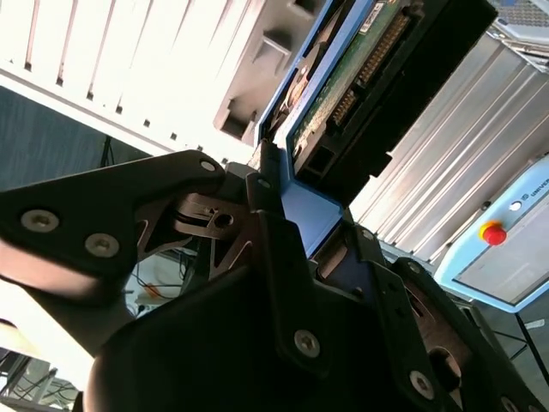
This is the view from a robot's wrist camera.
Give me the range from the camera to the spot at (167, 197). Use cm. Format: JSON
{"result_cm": 9.2}
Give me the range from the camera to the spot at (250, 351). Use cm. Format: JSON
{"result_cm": 6.5}
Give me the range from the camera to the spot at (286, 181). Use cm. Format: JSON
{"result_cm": 12.7}
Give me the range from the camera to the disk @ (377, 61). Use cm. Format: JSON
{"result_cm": 10.9}
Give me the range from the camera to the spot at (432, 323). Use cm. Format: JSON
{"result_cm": 10.4}
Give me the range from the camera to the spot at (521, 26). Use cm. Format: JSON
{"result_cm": 32.2}
